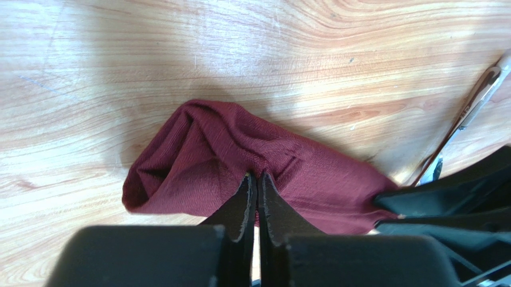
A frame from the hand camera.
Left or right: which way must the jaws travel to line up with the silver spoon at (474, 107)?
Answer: Right, no doubt.
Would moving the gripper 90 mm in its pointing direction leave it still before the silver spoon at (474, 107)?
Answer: yes
